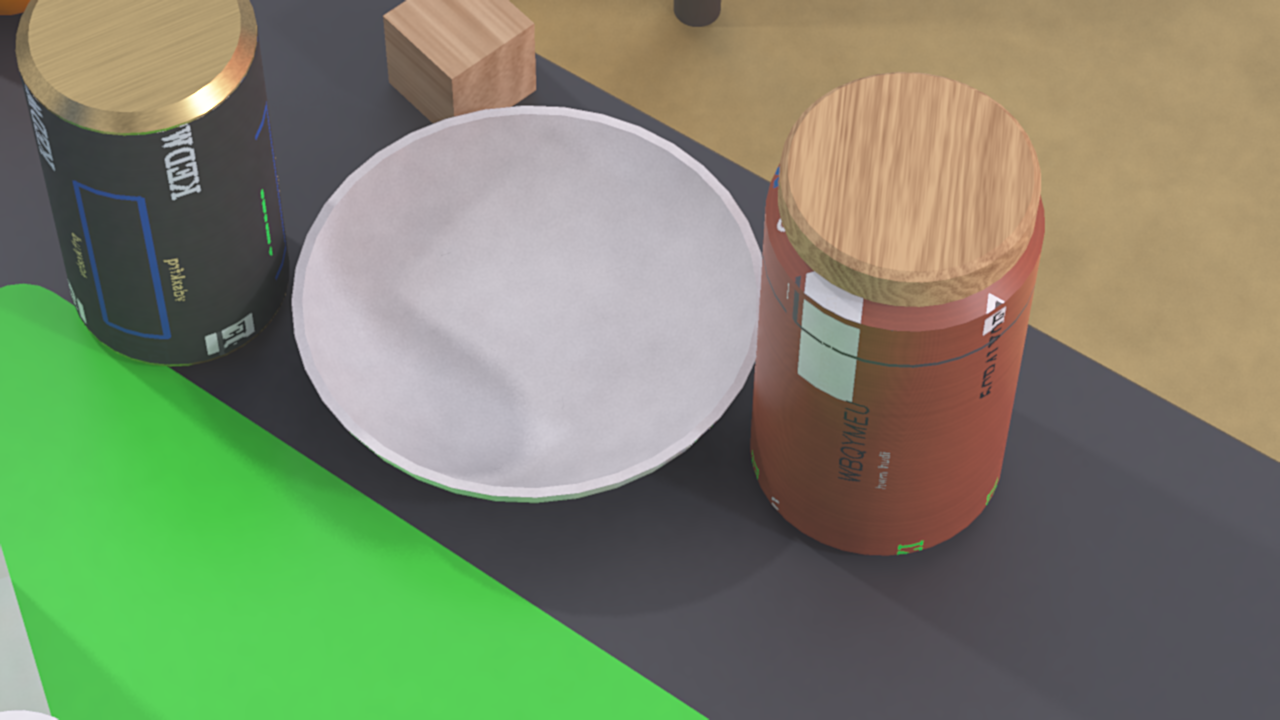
Along the camera's viewing axis, the block near (x=460, y=55) is 1034 mm out.
Of the bowl near (x=529, y=303) and the jar near (x=893, y=311), the one nearer the lens is the jar.
Of point (x=764, y=164) and point (x=1202, y=592), nearest the camera position is point (x=1202, y=592).
The range from the camera to the can near (x=158, y=170) is 924 mm.
The estimated depth of point (x=594, y=51) from the camera is 1970 mm.
The distance from the can near (x=158, y=170) to the bowl near (x=529, y=303) is 141 mm.
Point (x=693, y=286) is at a depth of 1011 mm.
In camera coordinates, point (x=571, y=364) has a depth of 1007 mm.
